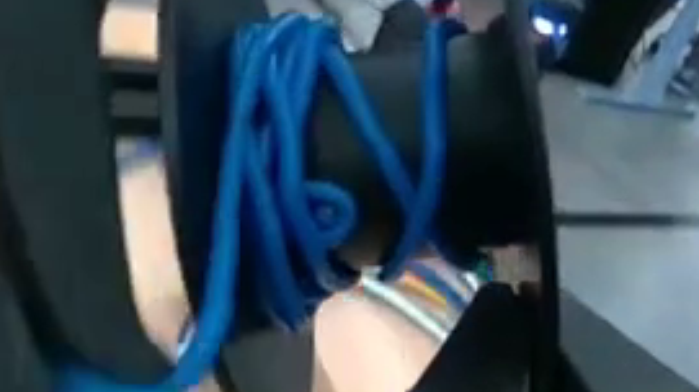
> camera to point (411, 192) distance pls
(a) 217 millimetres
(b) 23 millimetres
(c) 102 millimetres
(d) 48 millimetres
(c)
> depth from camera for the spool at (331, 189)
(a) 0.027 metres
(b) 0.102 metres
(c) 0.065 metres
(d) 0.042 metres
(b)
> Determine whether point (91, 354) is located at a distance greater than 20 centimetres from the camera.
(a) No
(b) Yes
(a)
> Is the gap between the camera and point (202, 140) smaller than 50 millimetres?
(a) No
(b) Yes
(a)
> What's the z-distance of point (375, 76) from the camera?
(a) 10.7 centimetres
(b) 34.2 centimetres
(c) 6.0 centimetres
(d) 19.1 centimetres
(a)
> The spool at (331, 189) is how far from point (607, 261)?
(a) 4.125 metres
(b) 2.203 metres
(b)
